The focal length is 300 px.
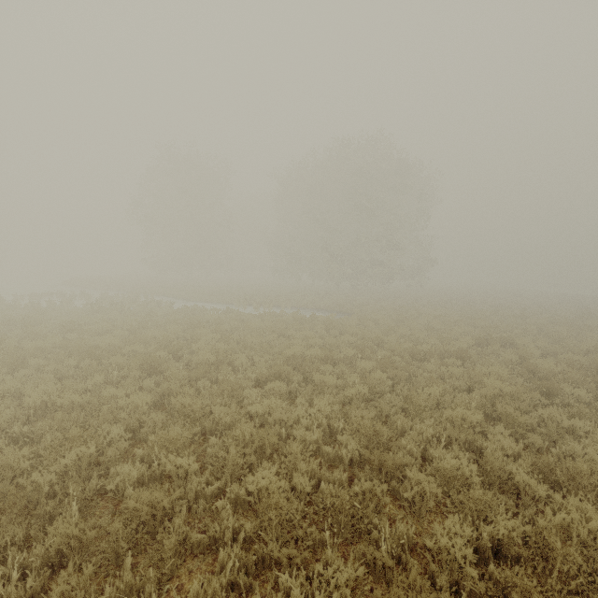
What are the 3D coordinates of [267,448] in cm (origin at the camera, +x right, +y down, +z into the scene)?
(-49, 235, 470)

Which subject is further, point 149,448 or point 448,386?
point 448,386

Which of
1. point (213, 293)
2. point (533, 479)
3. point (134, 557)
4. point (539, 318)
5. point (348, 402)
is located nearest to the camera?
point (134, 557)

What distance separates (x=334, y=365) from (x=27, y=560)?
26.2 feet

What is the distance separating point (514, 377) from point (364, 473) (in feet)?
23.0

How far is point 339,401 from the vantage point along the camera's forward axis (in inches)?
268

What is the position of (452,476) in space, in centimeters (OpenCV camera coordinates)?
(232, 267, 450)

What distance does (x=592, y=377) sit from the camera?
28.6 feet

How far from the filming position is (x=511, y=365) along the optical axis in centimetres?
971

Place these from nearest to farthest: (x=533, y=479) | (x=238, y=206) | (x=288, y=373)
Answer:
(x=533, y=479)
(x=288, y=373)
(x=238, y=206)

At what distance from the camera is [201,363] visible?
8.66 metres

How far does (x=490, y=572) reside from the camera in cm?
317

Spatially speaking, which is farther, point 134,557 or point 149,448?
point 149,448

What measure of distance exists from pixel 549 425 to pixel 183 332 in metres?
12.4

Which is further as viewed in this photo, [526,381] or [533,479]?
[526,381]

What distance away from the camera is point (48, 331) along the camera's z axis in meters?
11.6

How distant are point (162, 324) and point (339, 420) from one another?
10527 millimetres

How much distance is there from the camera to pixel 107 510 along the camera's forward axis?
156 inches

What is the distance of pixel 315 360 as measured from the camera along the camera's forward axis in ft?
31.5

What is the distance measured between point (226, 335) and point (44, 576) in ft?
30.3

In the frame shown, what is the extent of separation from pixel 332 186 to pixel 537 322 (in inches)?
985

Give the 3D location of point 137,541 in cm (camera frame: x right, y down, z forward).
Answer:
(-195, 293, 361)
